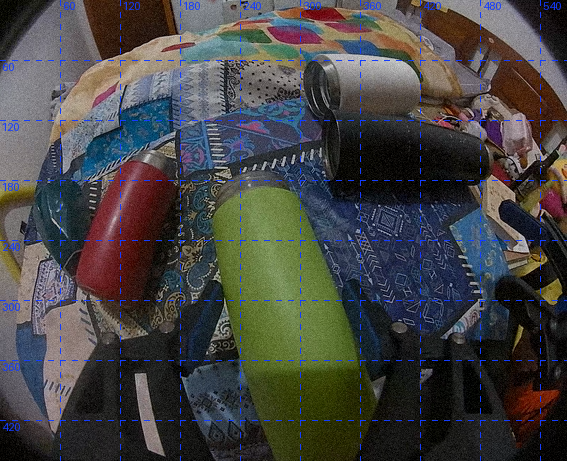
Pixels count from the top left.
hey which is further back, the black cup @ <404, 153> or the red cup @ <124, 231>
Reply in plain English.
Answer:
The black cup, it's more distant.
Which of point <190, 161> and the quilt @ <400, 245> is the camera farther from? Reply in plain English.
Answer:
It would be point <190, 161>.
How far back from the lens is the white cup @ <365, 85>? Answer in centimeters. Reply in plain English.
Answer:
17.6 centimeters or so.
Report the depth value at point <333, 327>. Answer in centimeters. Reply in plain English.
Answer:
Maybe 8.7 centimeters.
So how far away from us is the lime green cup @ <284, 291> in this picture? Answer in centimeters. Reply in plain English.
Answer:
It's roughly 9.2 centimeters from the lens.
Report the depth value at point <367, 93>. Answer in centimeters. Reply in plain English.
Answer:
The camera is 18.2 centimeters from point <367, 93>.
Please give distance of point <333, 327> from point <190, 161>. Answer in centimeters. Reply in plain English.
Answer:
It comes to 20.5 centimeters.
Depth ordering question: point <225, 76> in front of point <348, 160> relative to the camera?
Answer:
no
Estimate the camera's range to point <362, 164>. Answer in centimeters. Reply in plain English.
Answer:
It's 15.5 centimeters away.
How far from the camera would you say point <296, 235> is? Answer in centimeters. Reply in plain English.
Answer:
11.0 centimeters or so.
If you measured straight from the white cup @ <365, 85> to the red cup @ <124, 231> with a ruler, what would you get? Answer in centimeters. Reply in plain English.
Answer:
Approximately 24.9 centimeters.
